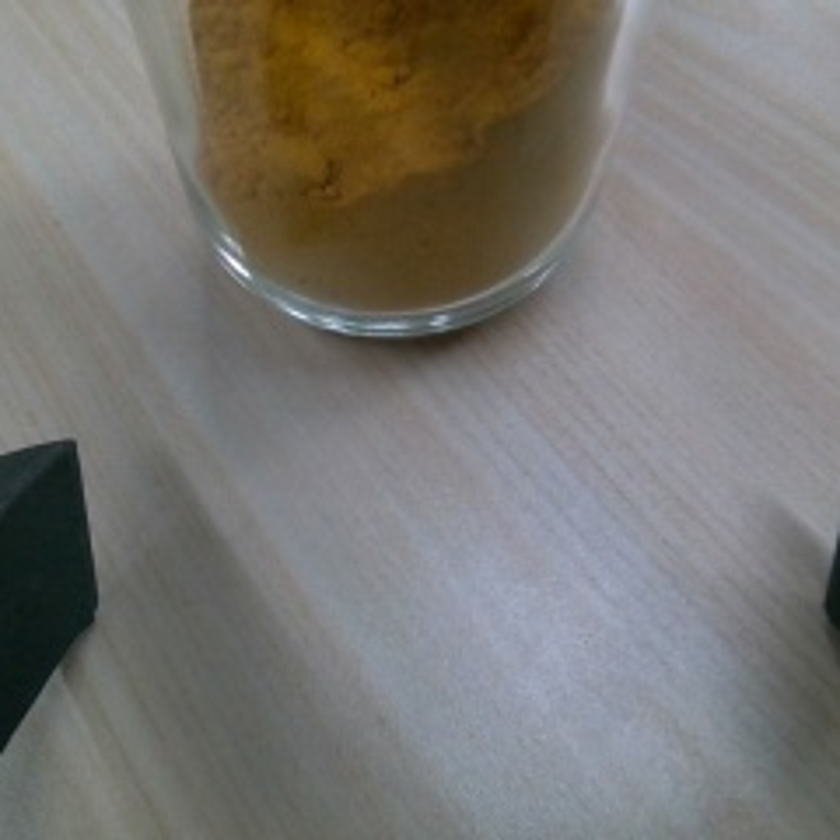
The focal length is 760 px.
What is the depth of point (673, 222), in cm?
16.0
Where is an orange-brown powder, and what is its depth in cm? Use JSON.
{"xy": [404, 131], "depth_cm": 10.5}
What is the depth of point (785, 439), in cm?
13.7
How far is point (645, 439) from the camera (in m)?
0.14
